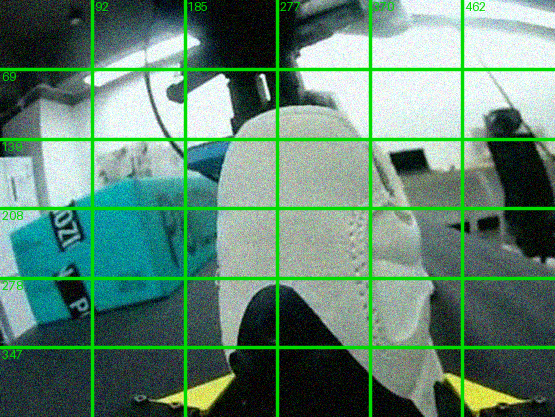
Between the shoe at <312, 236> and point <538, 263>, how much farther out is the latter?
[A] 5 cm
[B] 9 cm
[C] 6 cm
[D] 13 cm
[D]

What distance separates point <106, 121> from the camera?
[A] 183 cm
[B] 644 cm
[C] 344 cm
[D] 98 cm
[C]

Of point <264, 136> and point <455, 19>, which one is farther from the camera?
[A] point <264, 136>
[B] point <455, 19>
[B]

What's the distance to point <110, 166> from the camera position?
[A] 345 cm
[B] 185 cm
[A]

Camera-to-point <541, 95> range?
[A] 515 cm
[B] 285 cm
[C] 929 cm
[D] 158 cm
[B]

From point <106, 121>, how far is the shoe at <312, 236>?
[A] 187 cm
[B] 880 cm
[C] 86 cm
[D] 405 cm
[D]

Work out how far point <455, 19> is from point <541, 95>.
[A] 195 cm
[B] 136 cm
[B]

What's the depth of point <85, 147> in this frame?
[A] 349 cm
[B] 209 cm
[A]

